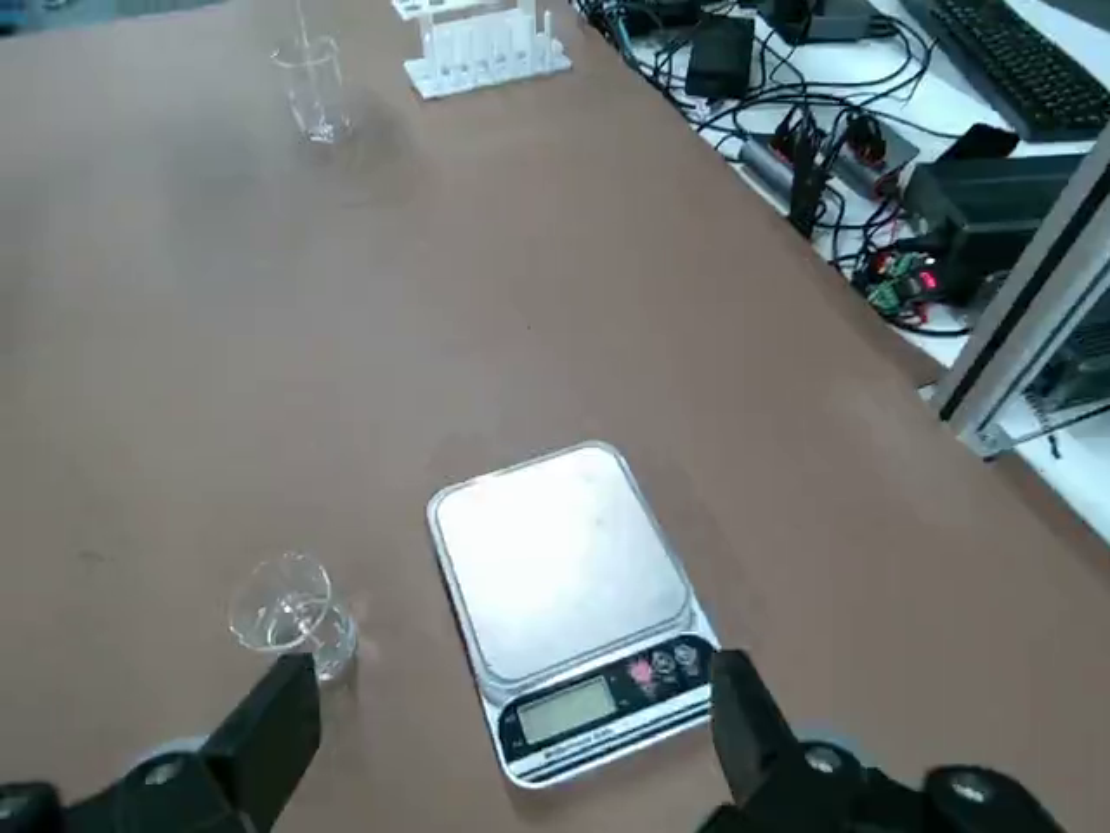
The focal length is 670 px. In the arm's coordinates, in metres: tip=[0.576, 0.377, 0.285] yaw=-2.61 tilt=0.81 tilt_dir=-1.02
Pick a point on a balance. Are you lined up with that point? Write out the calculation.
Balance: pixel (587, 634)
Spot straight below the gripper: below the picture
Gap right in the picture ≈ 0.019 m
Gap up in the picture ≈ 0.101 m
Picture right, in the arm's axes = (cos(yaw), sin(yaw)) = (cos(-2.61), sin(-2.61)) = (-0.862, -0.507)
Picture up, in the arm's axes = (-sin(yaw), cos(yaw)) = (0.507, -0.862)
Move = gap right × picture right + gap up × picture up = 0.019 × (-0.862, -0.507) + 0.101 × (0.507, -0.862) = (0.035, -0.097) m
Target = tip + move = (0.576, 0.377) + (0.035, -0.097) = (0.611, 0.280) m
Length of the move = √(0.035² + (-0.097)²) = 0.103 m
Lined up (within 0.02 m)? 0.103 ≥ 0.02, so no
